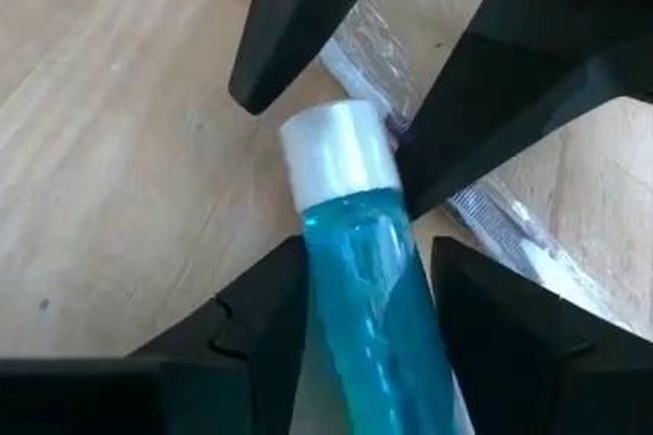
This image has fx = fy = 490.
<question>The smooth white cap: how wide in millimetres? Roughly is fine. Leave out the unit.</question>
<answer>21</answer>
